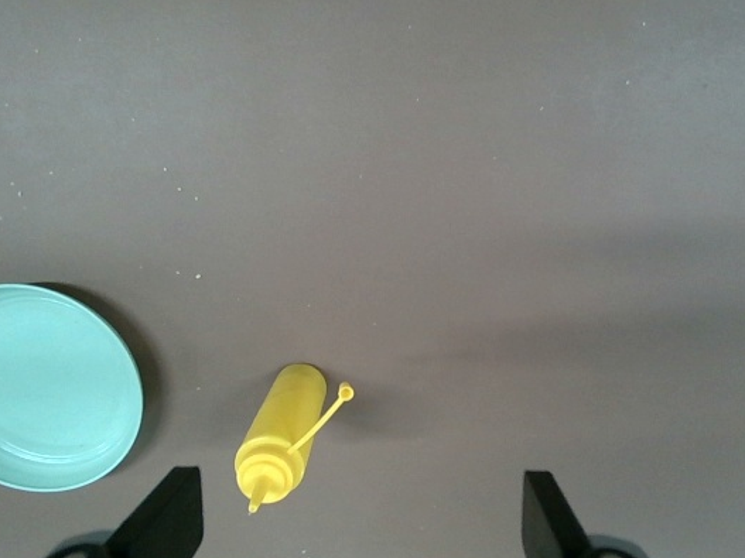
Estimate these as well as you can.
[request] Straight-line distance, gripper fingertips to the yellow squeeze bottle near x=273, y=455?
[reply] That's about 222 mm.
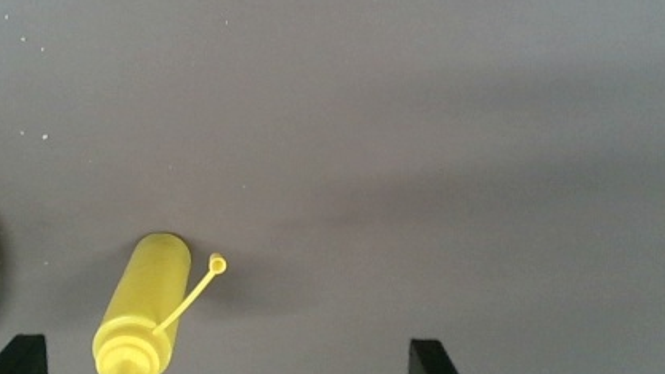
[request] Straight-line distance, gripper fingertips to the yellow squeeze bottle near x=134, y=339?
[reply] That's about 223 mm.
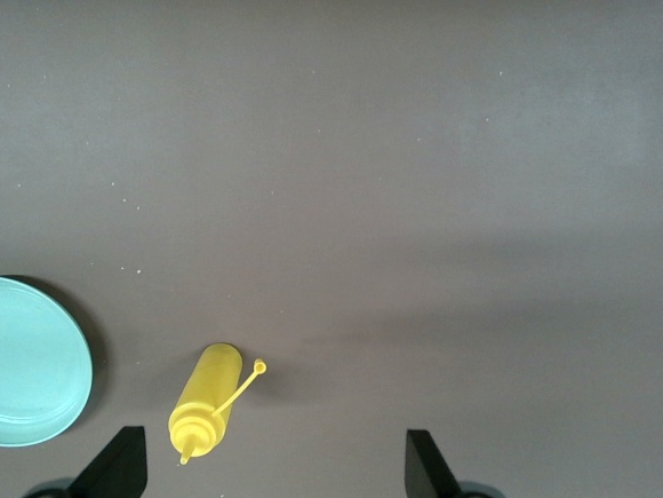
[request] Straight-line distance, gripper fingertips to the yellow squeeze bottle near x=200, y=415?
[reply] That's about 223 mm.
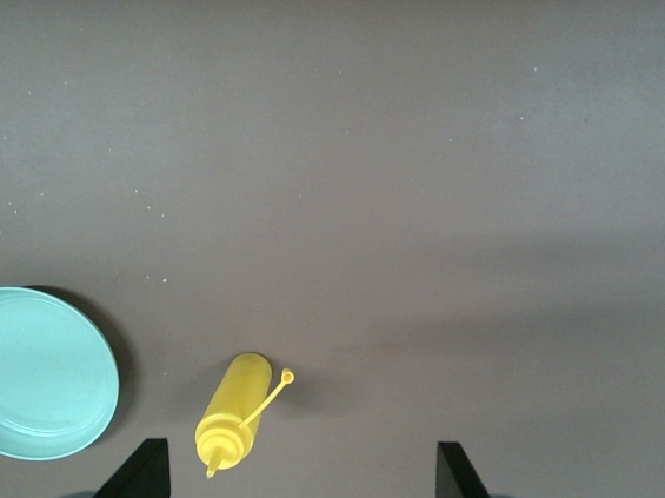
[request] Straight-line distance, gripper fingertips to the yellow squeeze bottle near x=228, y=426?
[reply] That's about 224 mm.
